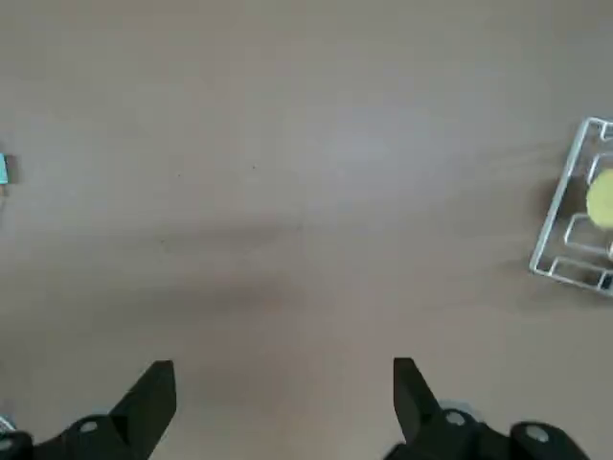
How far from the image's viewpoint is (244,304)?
1.813ft

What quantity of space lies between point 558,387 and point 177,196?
2.115 feet

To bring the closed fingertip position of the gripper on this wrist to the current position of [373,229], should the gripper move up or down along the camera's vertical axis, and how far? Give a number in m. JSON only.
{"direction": "up", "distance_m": 0.058}

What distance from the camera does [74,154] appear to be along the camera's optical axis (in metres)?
0.53

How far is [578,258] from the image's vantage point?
541mm

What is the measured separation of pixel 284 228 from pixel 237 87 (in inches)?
8.20

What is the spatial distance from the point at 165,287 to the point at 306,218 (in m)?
0.23

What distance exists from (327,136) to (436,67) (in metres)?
0.18

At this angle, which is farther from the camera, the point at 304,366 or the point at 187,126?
the point at 304,366

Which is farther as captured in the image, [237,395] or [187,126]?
[237,395]

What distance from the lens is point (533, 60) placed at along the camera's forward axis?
0.51 m

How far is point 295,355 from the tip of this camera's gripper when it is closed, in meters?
0.43

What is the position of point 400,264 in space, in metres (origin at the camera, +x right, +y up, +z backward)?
(0.137, -0.049, -0.545)

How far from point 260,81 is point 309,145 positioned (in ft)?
0.36

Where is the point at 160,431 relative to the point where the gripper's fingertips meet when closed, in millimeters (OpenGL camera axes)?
(-41, -13, 32)

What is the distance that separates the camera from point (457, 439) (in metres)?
0.09

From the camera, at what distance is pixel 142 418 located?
0.11 m

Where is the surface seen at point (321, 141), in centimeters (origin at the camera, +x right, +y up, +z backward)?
(1.9, 12.8, -52.4)

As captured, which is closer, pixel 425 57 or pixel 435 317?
pixel 425 57

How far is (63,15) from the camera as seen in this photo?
1.653ft

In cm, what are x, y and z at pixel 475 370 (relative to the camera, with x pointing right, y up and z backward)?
(25.7, -21.2, -56.4)

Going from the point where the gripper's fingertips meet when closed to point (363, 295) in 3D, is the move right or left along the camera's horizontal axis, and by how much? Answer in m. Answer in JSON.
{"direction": "right", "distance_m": 0.091}

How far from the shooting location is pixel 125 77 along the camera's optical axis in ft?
1.69

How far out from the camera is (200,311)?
554 millimetres

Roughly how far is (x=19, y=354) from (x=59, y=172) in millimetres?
285
